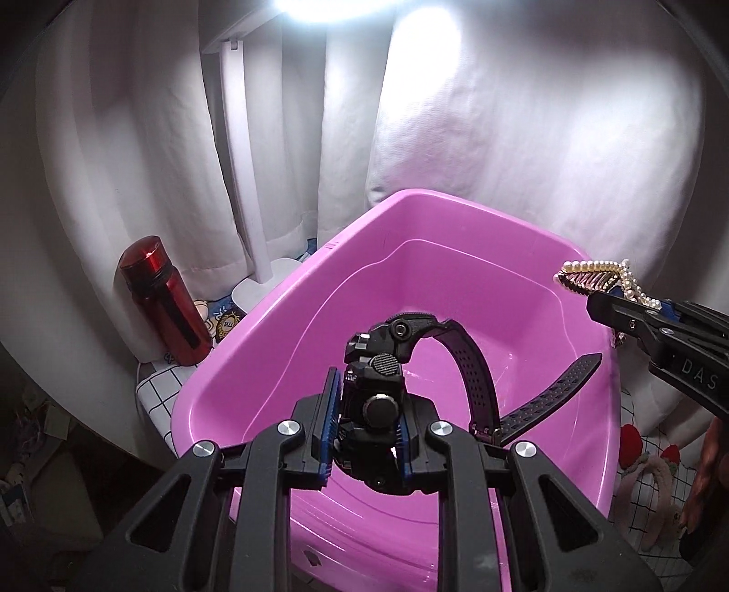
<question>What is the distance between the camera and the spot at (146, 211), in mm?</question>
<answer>About 293 mm</answer>
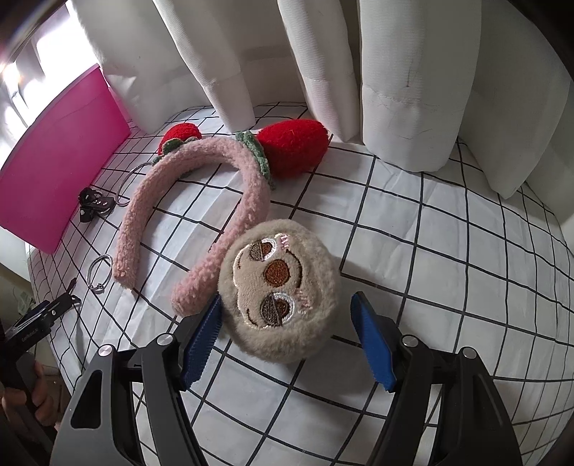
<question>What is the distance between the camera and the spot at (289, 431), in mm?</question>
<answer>About 97 mm</answer>
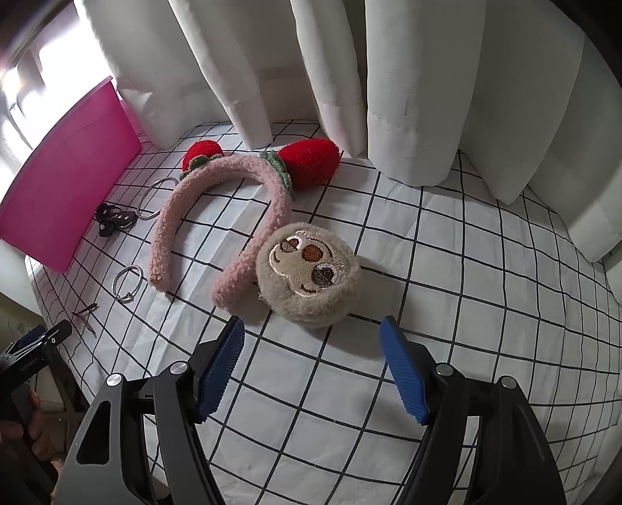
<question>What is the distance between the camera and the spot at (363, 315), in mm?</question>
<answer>About 170 mm</answer>
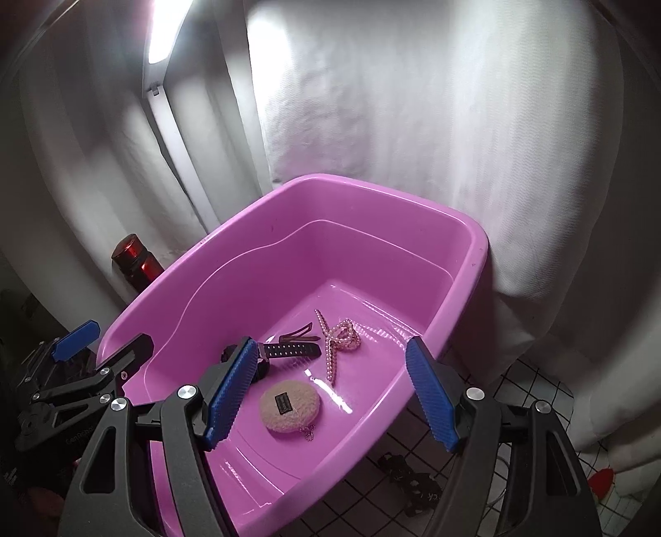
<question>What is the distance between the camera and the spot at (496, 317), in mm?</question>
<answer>About 205 mm</answer>
